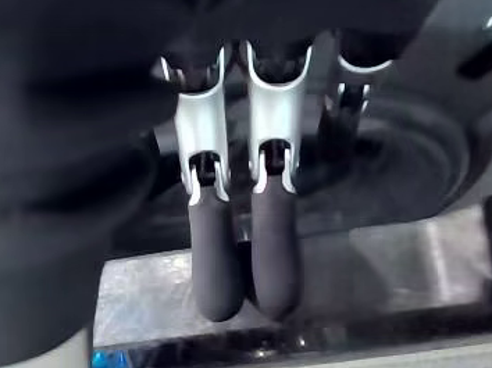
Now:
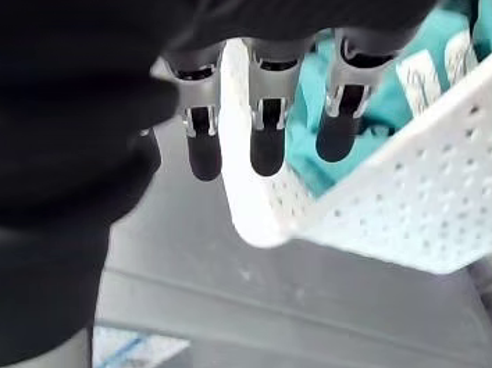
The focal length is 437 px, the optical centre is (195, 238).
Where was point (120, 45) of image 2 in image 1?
on the gripper
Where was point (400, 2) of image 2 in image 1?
on the gripper
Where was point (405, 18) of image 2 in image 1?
on the gripper
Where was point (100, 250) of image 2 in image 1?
on the gripper
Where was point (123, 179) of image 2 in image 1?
on the gripper
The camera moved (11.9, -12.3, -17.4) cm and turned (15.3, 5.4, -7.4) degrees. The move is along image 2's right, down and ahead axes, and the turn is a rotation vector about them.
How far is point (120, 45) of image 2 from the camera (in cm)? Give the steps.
Same point in image 1: it moves with the camera, so can't triangulate
Depth ≈ 5.2 cm
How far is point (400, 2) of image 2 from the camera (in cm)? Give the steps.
Same point in image 1: it moves with the camera, so can't triangulate
Depth ≈ 7.2 cm
